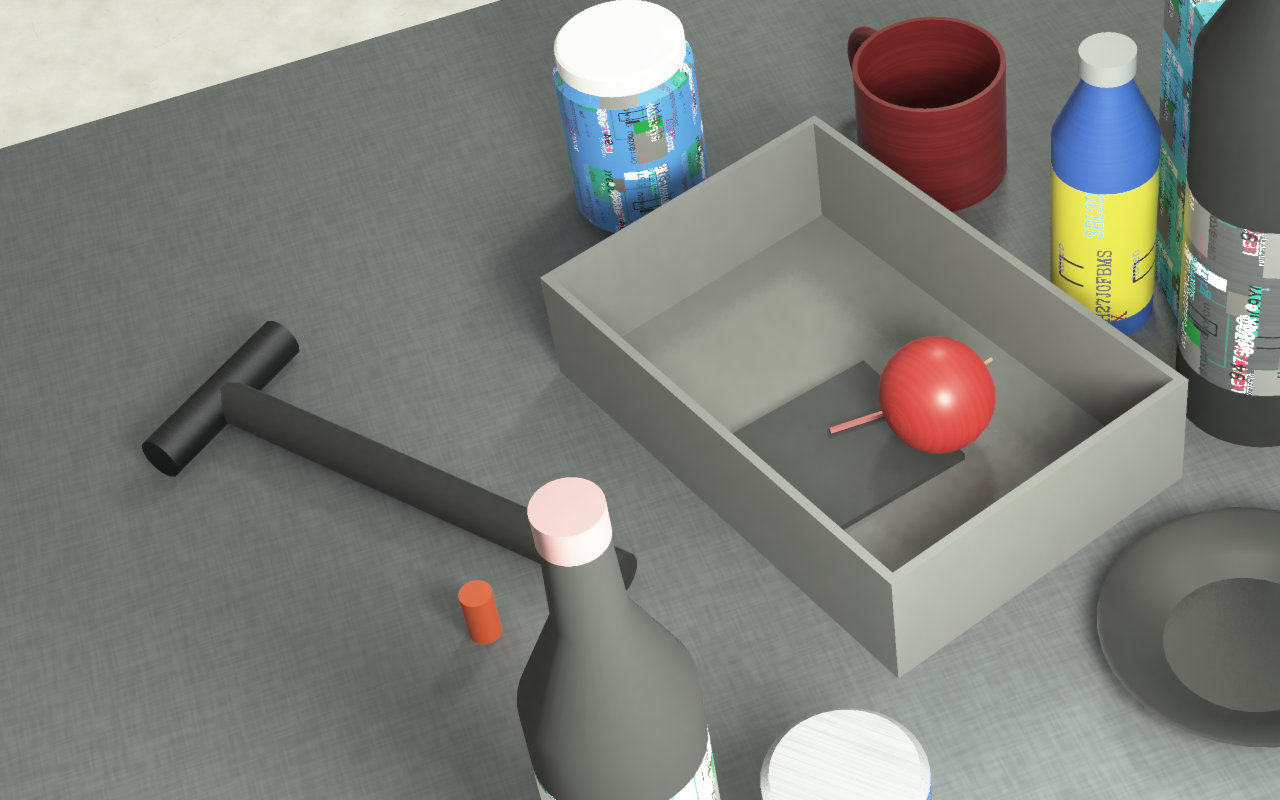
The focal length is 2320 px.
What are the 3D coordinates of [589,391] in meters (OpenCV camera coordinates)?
(-0.029, -0.005, 1.333)

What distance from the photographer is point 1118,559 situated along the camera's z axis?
3.877 ft

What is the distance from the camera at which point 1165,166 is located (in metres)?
1.28

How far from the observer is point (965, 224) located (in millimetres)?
1290

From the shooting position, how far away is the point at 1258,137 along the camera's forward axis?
110.1 cm

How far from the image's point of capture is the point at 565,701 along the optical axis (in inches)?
36.41

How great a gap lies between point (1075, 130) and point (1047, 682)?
293mm

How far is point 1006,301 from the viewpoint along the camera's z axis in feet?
4.23

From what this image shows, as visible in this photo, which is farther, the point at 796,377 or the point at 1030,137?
the point at 1030,137

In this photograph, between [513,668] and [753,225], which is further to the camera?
[753,225]

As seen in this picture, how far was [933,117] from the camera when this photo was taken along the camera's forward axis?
53.40 inches

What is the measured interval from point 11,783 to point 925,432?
1.671 feet

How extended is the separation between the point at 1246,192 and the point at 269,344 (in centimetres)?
57.0

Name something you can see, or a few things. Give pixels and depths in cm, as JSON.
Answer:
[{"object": "tile", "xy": [845, 457], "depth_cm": 127.2}, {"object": "bottle", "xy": [1106, 187], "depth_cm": 123.7}]

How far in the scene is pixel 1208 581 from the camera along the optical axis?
118.6cm

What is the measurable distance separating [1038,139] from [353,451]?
0.47 meters

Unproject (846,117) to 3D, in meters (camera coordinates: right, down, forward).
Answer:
(0.132, -0.181, 1.484)

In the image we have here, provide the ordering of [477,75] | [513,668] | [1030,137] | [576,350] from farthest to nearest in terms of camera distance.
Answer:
[477,75] > [1030,137] > [576,350] > [513,668]
